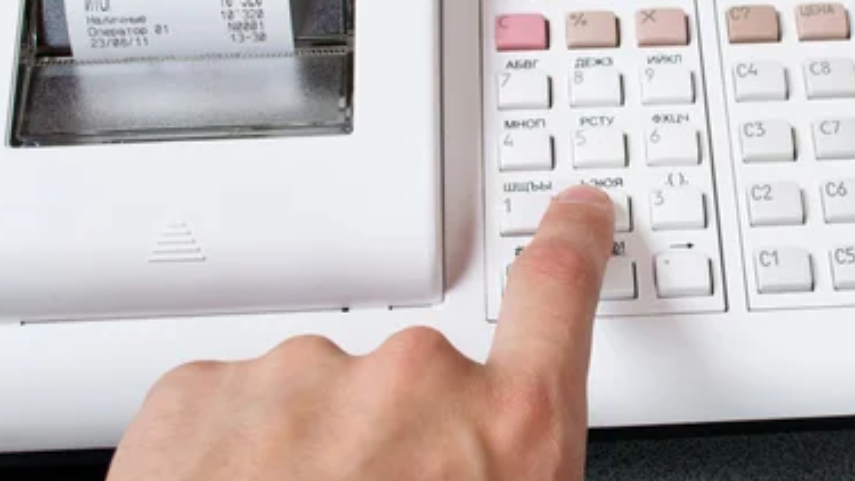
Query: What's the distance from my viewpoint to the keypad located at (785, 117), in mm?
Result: 524 millimeters
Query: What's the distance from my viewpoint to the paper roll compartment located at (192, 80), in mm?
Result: 520 millimeters
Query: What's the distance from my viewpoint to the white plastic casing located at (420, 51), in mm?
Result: 512 millimeters
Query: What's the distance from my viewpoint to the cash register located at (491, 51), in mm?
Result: 532 millimeters
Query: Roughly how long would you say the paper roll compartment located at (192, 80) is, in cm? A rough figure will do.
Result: 9 centimeters
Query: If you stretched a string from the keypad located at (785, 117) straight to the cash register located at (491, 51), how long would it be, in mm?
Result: 79 millimeters
